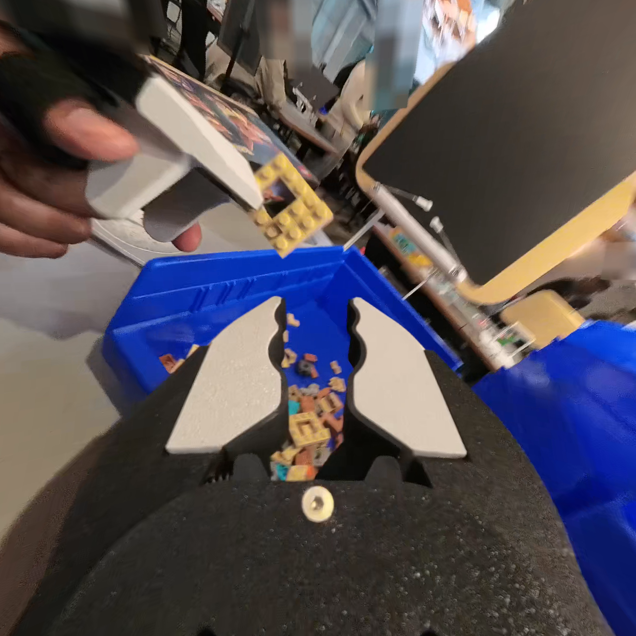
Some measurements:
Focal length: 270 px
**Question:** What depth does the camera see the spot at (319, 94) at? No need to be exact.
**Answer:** About 244 centimetres

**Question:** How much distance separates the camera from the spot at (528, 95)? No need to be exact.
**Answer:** About 39 centimetres

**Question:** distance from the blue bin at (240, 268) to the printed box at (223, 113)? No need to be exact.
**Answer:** About 44 centimetres

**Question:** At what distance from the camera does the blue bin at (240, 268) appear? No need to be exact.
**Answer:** About 21 centimetres

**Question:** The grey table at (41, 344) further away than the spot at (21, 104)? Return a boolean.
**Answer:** True

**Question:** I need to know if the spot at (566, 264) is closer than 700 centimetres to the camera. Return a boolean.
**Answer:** True

